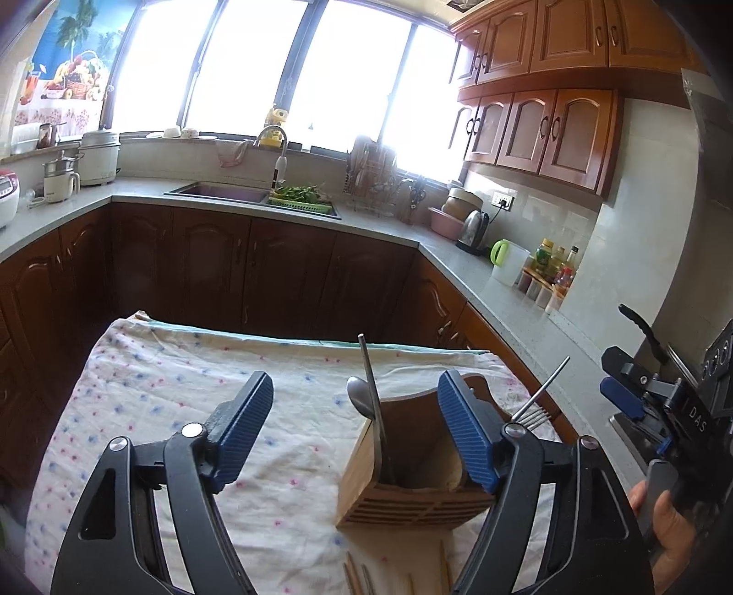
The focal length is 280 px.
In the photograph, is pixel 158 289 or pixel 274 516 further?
pixel 158 289

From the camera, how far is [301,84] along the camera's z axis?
1367 millimetres

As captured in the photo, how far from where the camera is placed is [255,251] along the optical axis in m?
1.115

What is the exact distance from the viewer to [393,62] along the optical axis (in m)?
1.358

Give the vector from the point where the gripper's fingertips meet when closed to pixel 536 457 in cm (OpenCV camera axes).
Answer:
(5.3, 1.0, -7.1)

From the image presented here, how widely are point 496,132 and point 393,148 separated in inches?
22.20

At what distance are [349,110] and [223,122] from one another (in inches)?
31.87

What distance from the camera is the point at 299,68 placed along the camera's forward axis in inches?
51.15

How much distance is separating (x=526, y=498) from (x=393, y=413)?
17.3 cm

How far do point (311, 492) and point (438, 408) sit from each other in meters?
0.169

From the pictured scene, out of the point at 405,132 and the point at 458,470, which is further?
the point at 405,132

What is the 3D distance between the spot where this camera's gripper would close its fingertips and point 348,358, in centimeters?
33.6

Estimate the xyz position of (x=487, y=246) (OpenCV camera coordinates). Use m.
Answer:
(0.778, -0.314, 1.480)

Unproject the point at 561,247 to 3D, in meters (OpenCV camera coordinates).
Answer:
(0.925, -0.235, 0.985)

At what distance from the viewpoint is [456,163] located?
1.739m

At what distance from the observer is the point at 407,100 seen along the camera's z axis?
1503mm

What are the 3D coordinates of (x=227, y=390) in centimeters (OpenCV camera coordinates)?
(-16.8, 12.0, 34.0)

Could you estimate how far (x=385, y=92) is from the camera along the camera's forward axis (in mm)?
1463

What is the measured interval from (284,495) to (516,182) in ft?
5.442

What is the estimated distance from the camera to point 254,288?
119.4 cm

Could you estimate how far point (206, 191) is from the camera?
132.1 centimetres

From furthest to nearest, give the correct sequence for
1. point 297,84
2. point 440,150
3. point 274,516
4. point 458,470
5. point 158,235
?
point 440,150 > point 297,84 > point 158,235 > point 274,516 > point 458,470

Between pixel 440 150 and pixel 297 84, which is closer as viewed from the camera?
pixel 297 84

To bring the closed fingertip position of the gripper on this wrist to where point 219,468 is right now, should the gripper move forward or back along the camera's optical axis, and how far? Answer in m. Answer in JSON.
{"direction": "back", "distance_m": 0.067}

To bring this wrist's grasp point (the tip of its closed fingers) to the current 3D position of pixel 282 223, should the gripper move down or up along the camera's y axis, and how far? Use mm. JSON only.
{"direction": "up", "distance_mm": 342}

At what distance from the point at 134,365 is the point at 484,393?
43.7 centimetres

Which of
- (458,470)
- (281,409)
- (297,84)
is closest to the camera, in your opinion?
(458,470)
